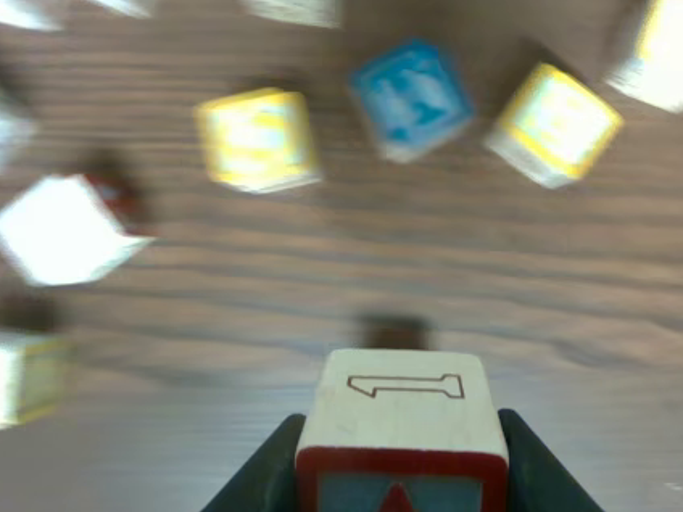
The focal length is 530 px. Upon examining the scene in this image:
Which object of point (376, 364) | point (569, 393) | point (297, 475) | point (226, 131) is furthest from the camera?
point (569, 393)

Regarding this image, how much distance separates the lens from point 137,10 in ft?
0.727

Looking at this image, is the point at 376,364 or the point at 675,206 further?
the point at 675,206

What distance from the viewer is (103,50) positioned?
0.226m

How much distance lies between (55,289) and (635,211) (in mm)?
245

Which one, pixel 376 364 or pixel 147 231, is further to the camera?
pixel 147 231

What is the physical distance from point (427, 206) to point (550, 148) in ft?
0.179

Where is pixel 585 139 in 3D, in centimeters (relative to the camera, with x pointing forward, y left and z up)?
(18.2, -8.8, 4.2)

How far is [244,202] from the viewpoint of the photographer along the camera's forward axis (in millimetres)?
222

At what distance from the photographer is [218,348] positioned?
0.731 ft

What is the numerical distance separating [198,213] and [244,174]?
4.1 centimetres

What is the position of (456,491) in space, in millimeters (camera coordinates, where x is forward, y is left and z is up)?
(73, -16, -33)

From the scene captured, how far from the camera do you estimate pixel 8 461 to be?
0.229m

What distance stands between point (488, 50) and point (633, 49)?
56mm

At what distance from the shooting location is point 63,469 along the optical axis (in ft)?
0.748

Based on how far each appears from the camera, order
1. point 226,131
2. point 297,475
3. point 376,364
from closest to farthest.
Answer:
point 297,475 < point 376,364 < point 226,131

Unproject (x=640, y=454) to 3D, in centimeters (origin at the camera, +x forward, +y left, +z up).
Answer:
(21.0, -12.7, -8.5)

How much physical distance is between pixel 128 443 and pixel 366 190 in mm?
145

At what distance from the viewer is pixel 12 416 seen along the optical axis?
7.95 inches

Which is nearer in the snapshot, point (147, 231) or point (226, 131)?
point (226, 131)

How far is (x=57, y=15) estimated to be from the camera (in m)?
0.226

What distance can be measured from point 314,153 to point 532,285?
0.348 ft

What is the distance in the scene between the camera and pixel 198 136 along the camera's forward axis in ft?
0.731
